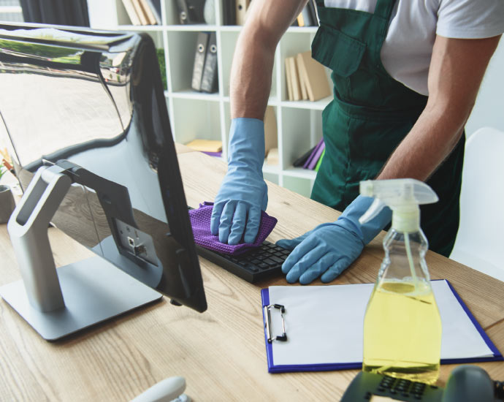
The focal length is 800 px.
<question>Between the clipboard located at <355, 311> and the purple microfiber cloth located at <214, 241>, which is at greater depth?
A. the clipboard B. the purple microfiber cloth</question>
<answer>B.</answer>
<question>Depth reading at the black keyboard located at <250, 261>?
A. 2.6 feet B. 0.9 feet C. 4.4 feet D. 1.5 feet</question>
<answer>C.</answer>
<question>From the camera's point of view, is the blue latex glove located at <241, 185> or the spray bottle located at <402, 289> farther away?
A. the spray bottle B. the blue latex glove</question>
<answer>B.</answer>
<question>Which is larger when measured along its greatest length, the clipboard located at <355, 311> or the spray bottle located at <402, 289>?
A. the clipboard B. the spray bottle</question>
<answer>A.</answer>
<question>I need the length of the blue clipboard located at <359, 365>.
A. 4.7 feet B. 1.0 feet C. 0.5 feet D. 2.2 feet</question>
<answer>B.</answer>
